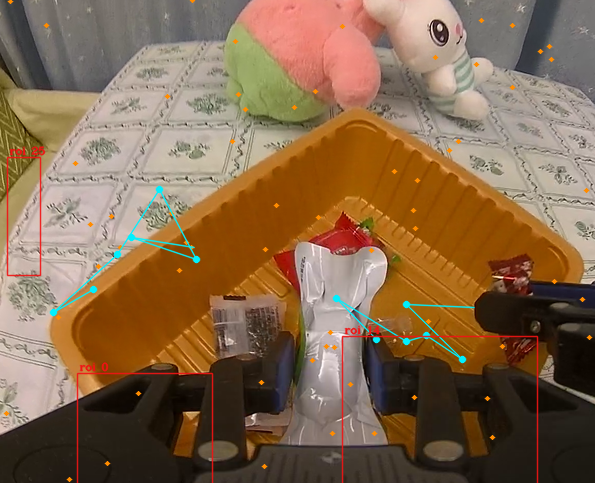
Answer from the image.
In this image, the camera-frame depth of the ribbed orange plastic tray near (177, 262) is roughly 22 cm.
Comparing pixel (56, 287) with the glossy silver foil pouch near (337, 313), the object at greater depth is pixel (56, 287).
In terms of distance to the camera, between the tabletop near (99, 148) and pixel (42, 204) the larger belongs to the tabletop near (99, 148).
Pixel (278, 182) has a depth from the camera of 26 cm.
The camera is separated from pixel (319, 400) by 12 cm.
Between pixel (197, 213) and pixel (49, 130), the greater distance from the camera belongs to pixel (49, 130).
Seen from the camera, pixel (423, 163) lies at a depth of 27 cm.
